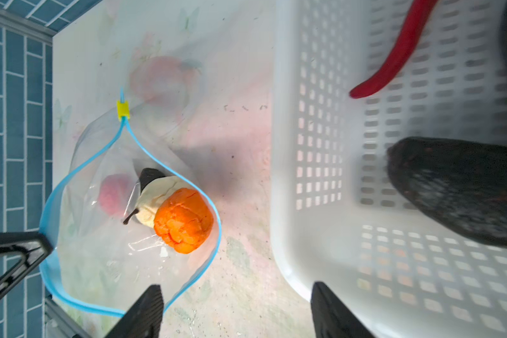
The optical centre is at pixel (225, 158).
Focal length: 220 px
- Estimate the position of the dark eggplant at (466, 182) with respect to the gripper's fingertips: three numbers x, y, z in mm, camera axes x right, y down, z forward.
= 136, -45, 31
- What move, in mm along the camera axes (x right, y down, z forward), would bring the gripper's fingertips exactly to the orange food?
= -47, -8, 117
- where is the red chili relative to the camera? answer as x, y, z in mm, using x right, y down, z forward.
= 143, -119, 163
